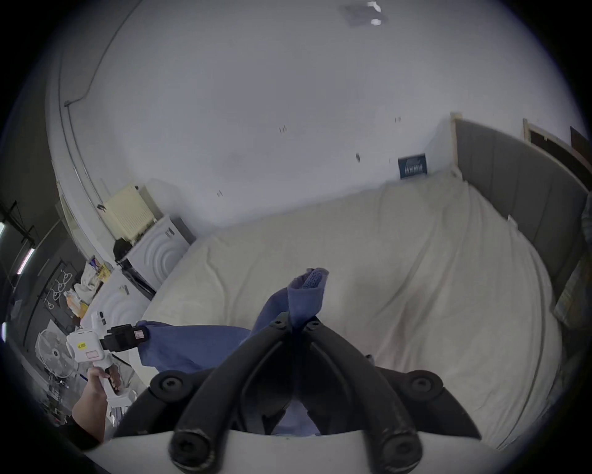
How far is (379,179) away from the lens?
912 mm

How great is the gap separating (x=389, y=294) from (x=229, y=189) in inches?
46.21

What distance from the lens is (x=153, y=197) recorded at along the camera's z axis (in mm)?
1407

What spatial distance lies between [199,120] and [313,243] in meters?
1.080

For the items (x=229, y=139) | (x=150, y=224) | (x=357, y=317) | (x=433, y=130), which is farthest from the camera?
(x=150, y=224)

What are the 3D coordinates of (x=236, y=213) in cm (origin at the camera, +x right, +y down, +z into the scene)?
(-46.7, -18.9, 130.9)

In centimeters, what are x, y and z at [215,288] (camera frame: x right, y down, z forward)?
(-37.6, 24.0, 74.5)

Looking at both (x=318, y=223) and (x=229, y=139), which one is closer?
(x=318, y=223)

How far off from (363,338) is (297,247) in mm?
469

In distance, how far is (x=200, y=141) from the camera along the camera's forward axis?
975 mm

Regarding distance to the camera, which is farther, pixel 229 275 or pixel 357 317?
pixel 229 275

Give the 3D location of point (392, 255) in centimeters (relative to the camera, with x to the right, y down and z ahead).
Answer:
(30.9, 5.9, 50.9)

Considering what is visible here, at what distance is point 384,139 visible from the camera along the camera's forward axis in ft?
2.518

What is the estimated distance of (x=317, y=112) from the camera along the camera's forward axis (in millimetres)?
761

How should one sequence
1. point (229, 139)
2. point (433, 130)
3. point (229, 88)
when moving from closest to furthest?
point (433, 130), point (229, 88), point (229, 139)

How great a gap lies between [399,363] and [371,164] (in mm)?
932

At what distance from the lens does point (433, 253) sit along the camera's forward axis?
42.7cm

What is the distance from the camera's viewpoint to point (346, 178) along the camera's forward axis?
96.2cm

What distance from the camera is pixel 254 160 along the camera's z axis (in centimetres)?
100.8

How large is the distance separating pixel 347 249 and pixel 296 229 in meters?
0.331

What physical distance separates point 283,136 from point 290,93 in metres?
0.251

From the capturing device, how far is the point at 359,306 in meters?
0.433

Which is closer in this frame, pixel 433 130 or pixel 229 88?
pixel 433 130
